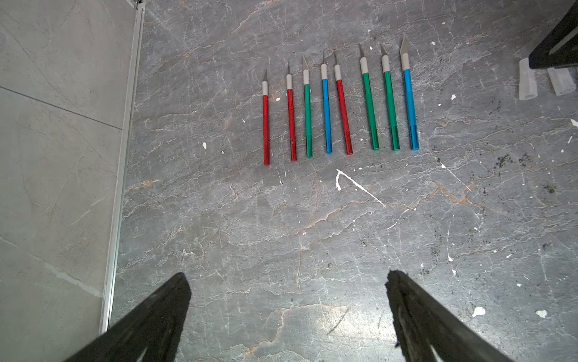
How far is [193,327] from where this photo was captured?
275mm

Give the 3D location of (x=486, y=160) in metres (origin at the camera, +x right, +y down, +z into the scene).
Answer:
(0.217, -0.013, 0.221)

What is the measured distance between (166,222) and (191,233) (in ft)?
0.151

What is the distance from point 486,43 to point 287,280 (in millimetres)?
355

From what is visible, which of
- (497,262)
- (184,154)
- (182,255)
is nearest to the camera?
(497,262)

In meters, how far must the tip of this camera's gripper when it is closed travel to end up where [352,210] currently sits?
0.171

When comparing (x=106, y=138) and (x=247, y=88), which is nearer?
(x=247, y=88)

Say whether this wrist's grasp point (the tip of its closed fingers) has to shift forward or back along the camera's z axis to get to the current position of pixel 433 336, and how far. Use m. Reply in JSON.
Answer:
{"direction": "back", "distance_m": 0.027}

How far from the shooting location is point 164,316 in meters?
0.079

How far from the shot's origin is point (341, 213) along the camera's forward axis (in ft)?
0.819

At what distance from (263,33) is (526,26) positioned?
12.67 inches

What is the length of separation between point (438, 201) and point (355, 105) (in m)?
0.143

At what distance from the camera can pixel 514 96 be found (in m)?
0.223

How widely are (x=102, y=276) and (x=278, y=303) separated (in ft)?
1.144

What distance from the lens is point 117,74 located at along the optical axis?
408mm

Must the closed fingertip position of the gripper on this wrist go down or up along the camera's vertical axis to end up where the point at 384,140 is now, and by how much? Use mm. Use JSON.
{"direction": "up", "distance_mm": 88}

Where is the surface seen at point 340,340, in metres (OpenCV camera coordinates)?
(0.059, 0.179, 0.231)

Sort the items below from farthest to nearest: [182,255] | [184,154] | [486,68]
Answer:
[184,154] → [182,255] → [486,68]

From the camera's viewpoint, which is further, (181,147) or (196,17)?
(196,17)

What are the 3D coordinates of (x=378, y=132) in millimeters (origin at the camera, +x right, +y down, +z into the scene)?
(112, -47, 252)

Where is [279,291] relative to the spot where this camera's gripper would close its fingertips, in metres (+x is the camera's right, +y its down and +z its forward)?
(-0.011, 0.089, 0.159)

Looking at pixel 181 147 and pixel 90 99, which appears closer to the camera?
pixel 181 147

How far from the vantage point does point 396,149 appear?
0.787ft

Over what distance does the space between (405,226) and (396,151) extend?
0.082 metres

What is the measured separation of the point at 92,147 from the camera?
0.363 metres

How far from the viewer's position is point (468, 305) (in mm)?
208

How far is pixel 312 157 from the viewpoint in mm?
267
